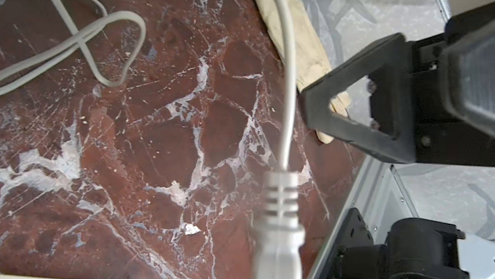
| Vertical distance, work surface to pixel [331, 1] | 3.2 centimeters |
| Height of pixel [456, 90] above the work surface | 25.0 centimeters |
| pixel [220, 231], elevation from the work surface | 0.0 centimeters |
